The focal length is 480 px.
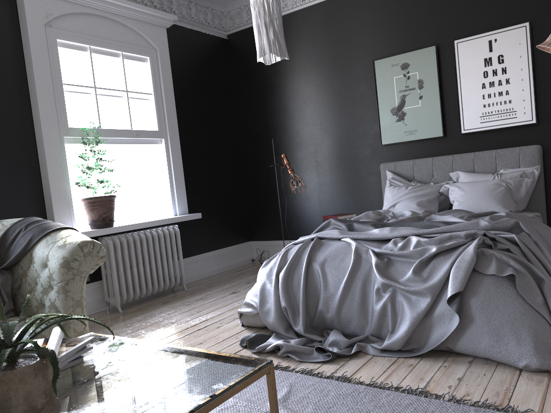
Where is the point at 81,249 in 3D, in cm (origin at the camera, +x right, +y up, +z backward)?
(-134, -23, -330)

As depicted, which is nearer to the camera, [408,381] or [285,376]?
[408,381]

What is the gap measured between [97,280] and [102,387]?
3.91m

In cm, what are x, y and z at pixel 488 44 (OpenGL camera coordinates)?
(233, 188, -523)

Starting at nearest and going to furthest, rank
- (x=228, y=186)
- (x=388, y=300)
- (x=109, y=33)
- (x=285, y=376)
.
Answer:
(x=285, y=376) < (x=388, y=300) < (x=109, y=33) < (x=228, y=186)

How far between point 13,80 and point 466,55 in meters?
4.78

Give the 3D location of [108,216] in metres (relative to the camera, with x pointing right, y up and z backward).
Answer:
(-1.78, -0.01, -5.09)

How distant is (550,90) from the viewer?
4990 millimetres

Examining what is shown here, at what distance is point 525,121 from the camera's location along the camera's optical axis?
16.8ft

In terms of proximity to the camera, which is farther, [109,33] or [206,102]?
[206,102]

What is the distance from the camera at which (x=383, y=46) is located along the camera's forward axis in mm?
5942

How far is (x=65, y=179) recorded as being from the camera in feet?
16.1

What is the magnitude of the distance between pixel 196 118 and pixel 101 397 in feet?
18.1

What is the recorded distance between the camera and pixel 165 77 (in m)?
6.06

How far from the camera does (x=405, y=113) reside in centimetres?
583

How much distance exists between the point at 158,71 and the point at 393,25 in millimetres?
2974

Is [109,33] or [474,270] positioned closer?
[474,270]

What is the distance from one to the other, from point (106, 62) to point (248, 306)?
11.0 ft

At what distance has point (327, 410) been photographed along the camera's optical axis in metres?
2.45

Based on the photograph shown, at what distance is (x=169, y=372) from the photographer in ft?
5.53

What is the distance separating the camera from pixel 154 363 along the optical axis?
1799 mm

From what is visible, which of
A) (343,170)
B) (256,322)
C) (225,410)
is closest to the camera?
(225,410)

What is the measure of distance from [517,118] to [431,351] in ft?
10.7
